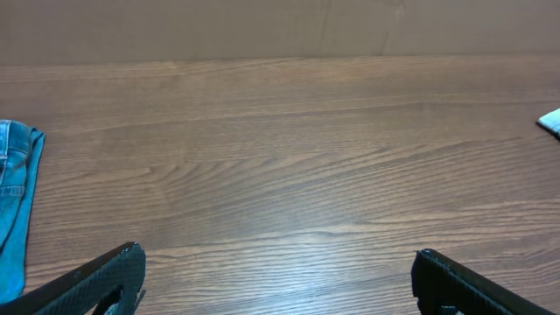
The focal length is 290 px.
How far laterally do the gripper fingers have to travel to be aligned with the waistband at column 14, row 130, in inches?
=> It comes to 13.1 in to the left.
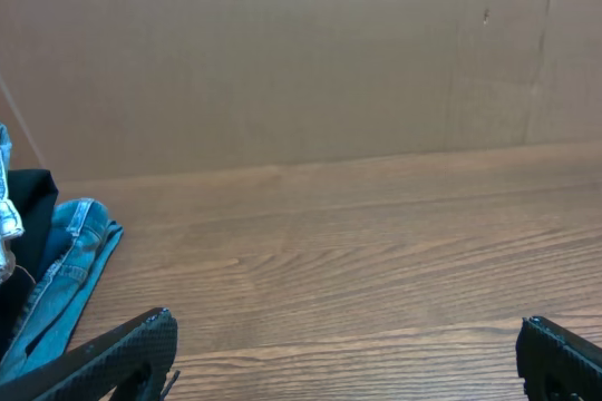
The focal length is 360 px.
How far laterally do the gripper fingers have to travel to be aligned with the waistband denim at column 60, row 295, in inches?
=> It comes to 10.2 in to the left.
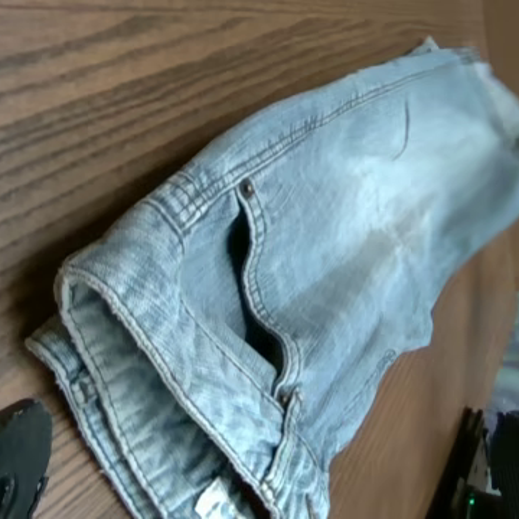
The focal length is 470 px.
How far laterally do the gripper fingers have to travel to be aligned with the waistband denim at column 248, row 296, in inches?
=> It comes to 0.5 in to the left.
